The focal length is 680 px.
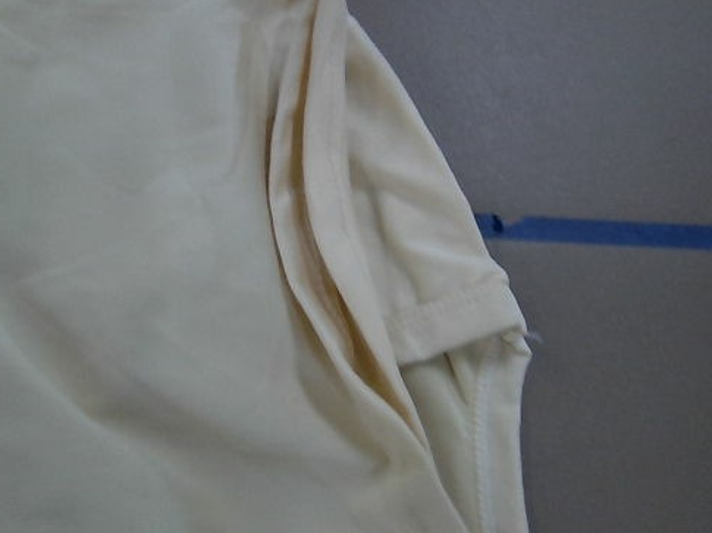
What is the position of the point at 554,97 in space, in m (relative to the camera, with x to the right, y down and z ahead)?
(0.080, -0.068, 0.277)

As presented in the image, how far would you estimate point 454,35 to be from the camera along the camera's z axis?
11.11 inches

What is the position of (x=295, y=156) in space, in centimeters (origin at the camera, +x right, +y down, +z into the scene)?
(-2.2, -4.0, 24.4)

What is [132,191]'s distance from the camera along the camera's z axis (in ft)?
0.769

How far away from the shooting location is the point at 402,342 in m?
0.230

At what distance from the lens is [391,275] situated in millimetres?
238

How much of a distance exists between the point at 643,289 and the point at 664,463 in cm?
6.2

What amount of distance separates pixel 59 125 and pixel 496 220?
166 millimetres

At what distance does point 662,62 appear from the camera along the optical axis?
0.289 metres

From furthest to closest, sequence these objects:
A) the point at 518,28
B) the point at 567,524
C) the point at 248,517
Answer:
the point at 518,28, the point at 567,524, the point at 248,517

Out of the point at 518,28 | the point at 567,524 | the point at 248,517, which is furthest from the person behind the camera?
the point at 518,28

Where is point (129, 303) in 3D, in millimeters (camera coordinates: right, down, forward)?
(-74, 12, 220)

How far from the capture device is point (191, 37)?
0.262m

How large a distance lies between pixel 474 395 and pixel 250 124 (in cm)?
12.6

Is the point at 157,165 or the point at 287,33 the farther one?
the point at 287,33

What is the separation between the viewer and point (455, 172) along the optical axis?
0.863 feet

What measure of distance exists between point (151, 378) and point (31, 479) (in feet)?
0.147

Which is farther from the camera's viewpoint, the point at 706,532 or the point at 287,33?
the point at 287,33

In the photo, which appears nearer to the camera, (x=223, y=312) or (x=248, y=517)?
(x=248, y=517)

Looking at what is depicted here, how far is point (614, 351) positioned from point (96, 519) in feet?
0.596

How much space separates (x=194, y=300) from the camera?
226 mm

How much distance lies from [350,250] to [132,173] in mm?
81

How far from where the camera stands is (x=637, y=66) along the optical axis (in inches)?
11.28
